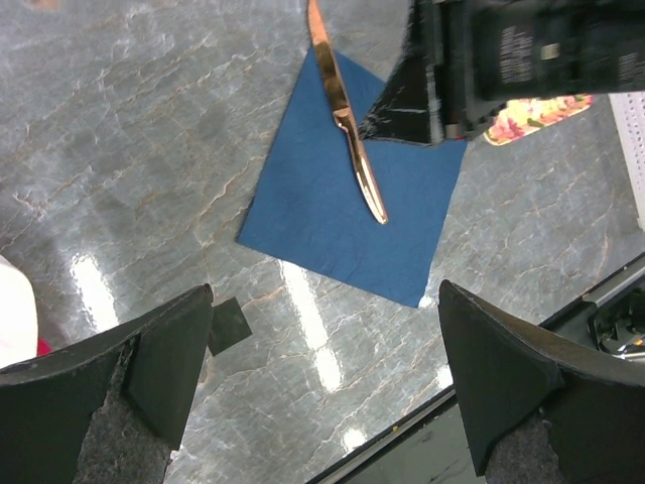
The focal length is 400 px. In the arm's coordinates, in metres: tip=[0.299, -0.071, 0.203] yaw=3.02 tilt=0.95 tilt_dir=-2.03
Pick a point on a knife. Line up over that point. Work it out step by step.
Knife: at (335, 88)
Going straight down, the gripper lands at: (229, 265)
Error right in the picture ~ 0.095 m
Error up in the picture ~ 0.160 m
Picture right, in the arm's axes = (cos(yaw), sin(yaw)) = (cos(3.02), sin(3.02)) = (-0.993, 0.121)
Picture up, in the arm's axes = (-sin(yaw), cos(yaw)) = (-0.121, -0.993)
Move = error right * picture right + error up * picture up = 0.095 * (-0.993, 0.121) + 0.160 * (-0.121, -0.993) = (-0.114, -0.147) m
Target = tip + move = (0.299, -0.071) + (-0.114, -0.147) = (0.185, -0.218) m
Length of the move = sqrt((-0.114)**2 + (-0.147)**2) = 0.186 m
Lined up to begin with (within 0.02 m)? 0.186 >= 0.02, so no
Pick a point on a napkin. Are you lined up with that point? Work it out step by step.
Napkin: at (309, 219)
Going straight down, the gripper lands at: (229, 265)
Error right in the picture ~ 0.072 m
Error up in the picture ~ 0.040 m
Picture right, in the arm's axes = (cos(yaw), sin(yaw)) = (cos(3.02), sin(3.02)) = (-0.993, 0.121)
Picture up, in the arm's axes = (-sin(yaw), cos(yaw)) = (-0.121, -0.993)
Move = error right * picture right + error up * picture up = 0.072 * (-0.993, 0.121) + 0.040 * (-0.121, -0.993) = (-0.076, -0.031) m
Target = tip + move = (0.299, -0.071) + (-0.076, -0.031) = (0.223, -0.102) m
Length of the move = sqrt((-0.076)**2 + (-0.031)**2) = 0.082 m
Lined up (within 0.02 m)? 0.082 >= 0.02, so no
